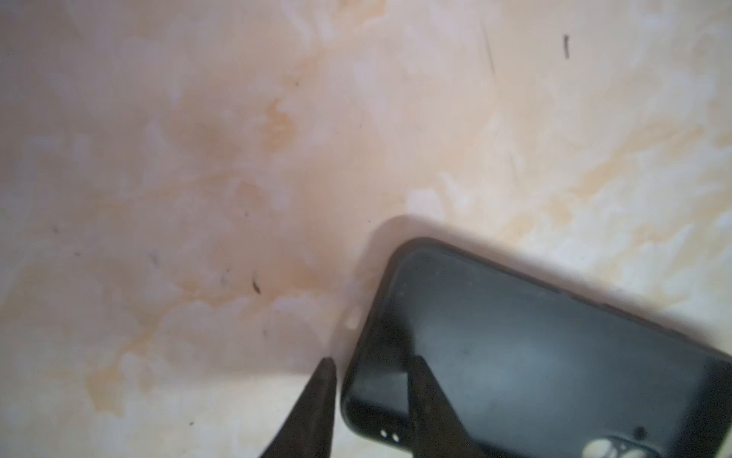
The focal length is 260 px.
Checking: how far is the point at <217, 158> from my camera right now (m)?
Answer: Its depth is about 0.085 meters.
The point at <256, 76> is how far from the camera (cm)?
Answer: The depth is 8.1 centimeters.
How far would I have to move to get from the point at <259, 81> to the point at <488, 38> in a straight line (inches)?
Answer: 2.9 inches
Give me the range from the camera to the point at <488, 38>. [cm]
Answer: It's roughly 8.2 centimeters from the lens.
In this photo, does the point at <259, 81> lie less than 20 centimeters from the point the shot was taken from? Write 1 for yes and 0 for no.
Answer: 1
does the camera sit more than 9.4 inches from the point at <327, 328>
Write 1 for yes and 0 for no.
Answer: 0
